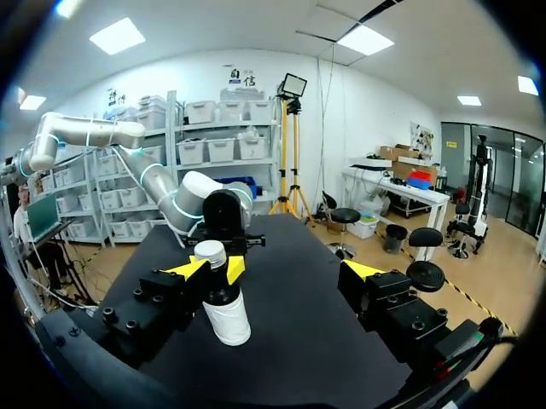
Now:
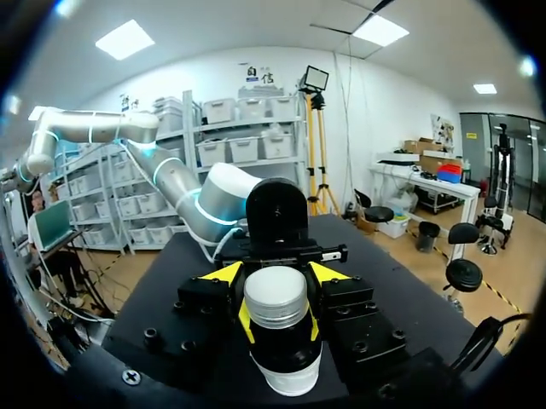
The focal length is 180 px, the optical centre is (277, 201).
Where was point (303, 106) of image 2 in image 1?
[279, 110]
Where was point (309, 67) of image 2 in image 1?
[287, 75]
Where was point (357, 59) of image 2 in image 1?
[340, 65]
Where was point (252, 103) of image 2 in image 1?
[231, 106]
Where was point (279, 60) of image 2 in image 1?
[263, 64]
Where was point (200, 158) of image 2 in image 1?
[180, 157]
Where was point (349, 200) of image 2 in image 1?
[320, 201]
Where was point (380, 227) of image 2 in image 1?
[349, 228]
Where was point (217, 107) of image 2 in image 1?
[199, 109]
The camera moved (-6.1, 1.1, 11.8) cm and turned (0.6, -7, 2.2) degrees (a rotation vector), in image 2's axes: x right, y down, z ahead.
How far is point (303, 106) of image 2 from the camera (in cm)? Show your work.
In image 1: (279, 110)
Lens distortion: too large to triangulate
Estimated depth ≈ 158.8 cm
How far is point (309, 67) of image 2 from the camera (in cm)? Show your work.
In image 1: (287, 75)
Lens distortion: too large to triangulate
Estimated depth ≈ 123.2 cm
